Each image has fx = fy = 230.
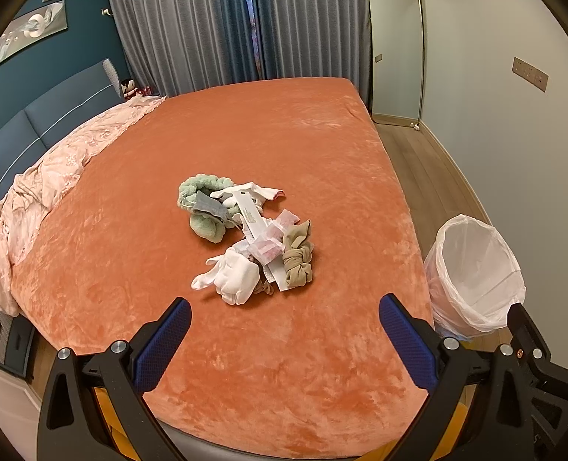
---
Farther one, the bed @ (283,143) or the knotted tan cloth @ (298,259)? The bed.
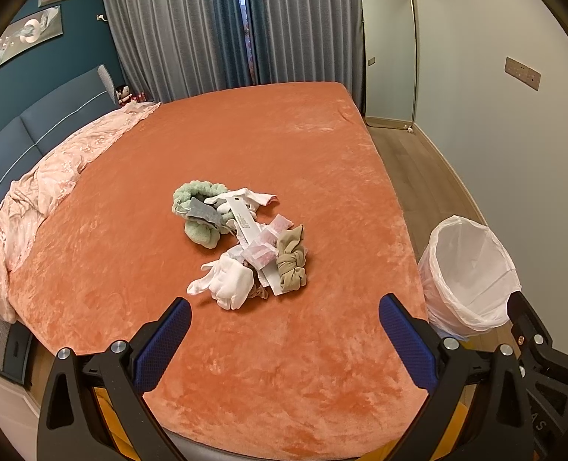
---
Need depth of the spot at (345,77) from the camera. About 162.9cm.
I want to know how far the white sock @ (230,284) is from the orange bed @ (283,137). About 59.5cm.
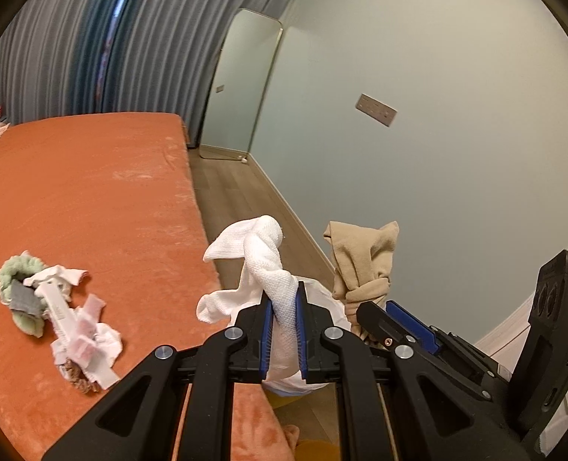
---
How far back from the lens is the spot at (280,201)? About 172.0cm.
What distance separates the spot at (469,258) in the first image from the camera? About 43.8cm.
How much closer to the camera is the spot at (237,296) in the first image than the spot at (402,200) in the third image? 58.4cm.
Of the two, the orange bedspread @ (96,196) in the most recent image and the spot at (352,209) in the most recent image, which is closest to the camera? The orange bedspread @ (96,196) in the most recent image.
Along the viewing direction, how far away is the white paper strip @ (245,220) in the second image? About 43.5cm.
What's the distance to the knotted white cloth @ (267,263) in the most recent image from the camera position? About 11.1cm.
